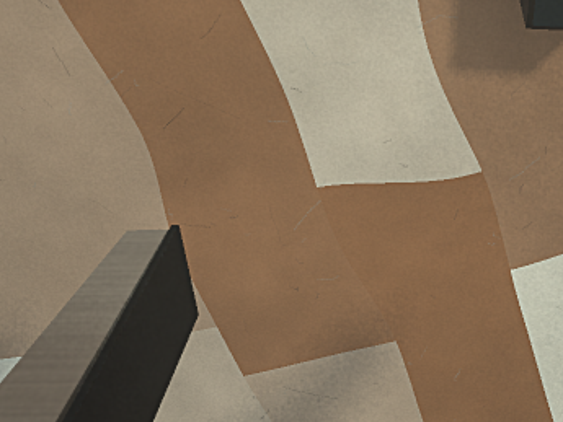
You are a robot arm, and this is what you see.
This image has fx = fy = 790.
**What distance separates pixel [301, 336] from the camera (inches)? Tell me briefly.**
Estimated at 10.3 inches.

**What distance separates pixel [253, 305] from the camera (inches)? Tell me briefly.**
Estimated at 10.2 inches.

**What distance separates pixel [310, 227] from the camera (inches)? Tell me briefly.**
Estimated at 9.4 inches.

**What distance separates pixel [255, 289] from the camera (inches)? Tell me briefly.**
Estimated at 10.0 inches.

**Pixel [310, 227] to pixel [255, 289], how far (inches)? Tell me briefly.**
roughly 1.2 inches

